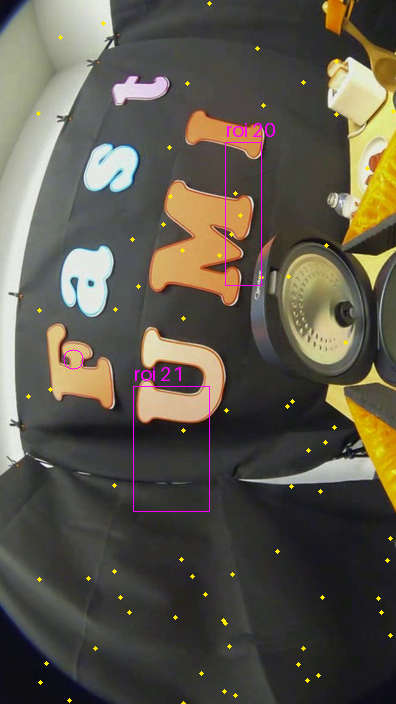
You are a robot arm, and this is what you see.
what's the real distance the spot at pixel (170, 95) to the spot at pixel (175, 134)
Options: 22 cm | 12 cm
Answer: 22 cm
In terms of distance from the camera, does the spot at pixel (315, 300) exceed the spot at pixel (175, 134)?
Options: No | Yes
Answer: No
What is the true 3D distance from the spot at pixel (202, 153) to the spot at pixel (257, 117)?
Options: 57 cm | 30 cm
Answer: 30 cm
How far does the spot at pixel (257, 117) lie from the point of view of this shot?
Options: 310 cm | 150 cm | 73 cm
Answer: 73 cm
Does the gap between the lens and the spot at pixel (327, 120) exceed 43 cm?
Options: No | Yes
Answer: Yes
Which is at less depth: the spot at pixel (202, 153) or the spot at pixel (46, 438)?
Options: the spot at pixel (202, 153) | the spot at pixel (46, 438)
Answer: the spot at pixel (202, 153)
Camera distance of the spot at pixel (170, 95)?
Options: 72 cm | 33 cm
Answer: 72 cm
